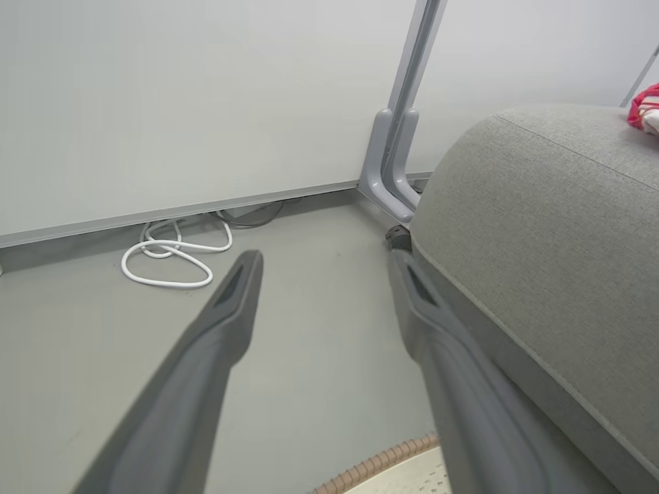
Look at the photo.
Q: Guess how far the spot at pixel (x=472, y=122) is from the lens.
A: It's 83.0 centimetres away.
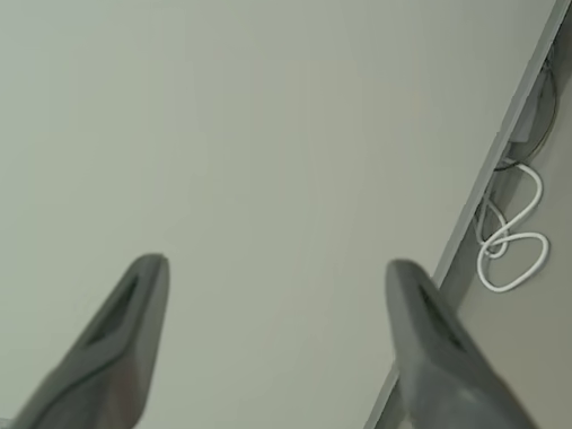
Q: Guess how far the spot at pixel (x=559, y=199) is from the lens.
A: It's 74.6 centimetres away.
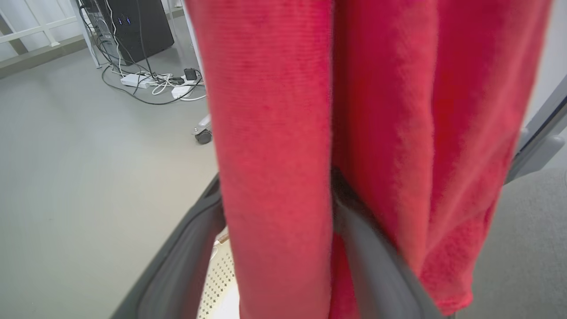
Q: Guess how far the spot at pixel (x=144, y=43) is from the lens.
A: It's 163.1 centimetres away.
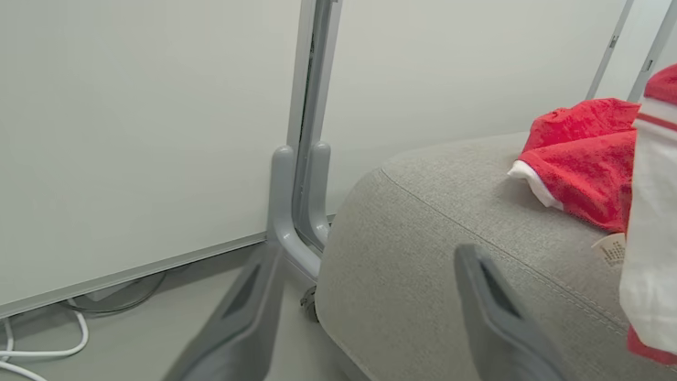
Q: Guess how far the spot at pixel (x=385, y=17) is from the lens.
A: It's 75.8 centimetres away.
